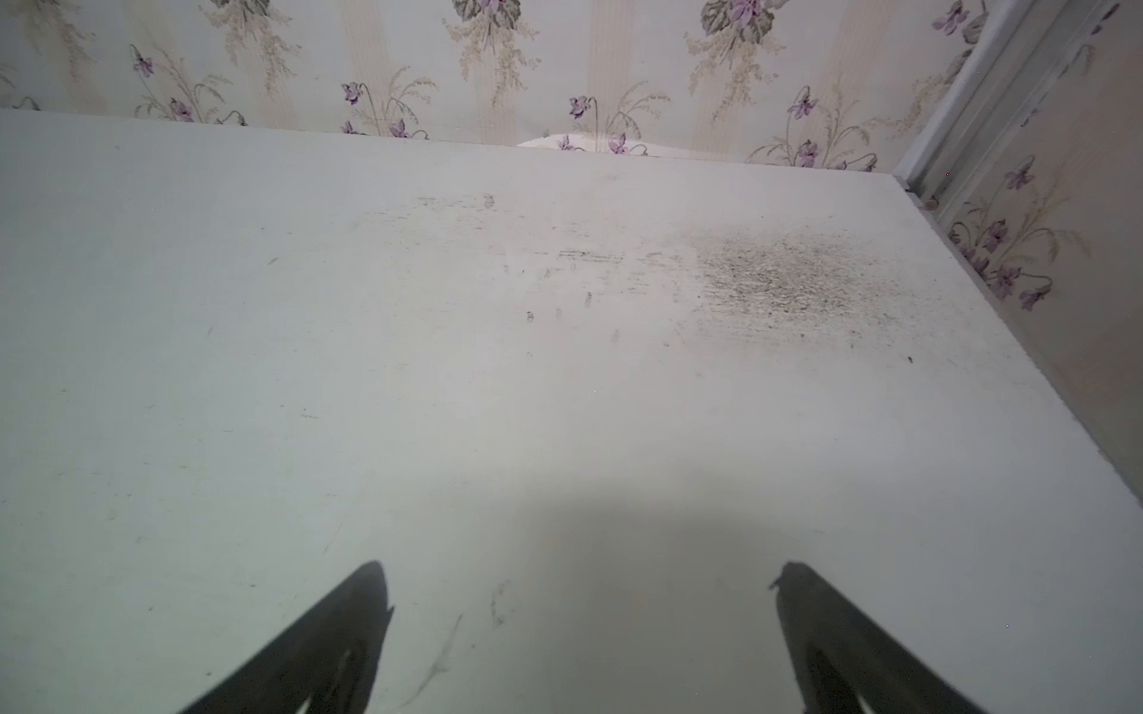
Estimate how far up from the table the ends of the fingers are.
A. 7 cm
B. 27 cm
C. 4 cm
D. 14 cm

A

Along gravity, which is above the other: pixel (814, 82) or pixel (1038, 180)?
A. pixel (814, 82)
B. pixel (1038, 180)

A

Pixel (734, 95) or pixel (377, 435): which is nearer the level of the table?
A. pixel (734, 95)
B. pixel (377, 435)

B

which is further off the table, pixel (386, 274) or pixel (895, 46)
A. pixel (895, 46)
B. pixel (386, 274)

A

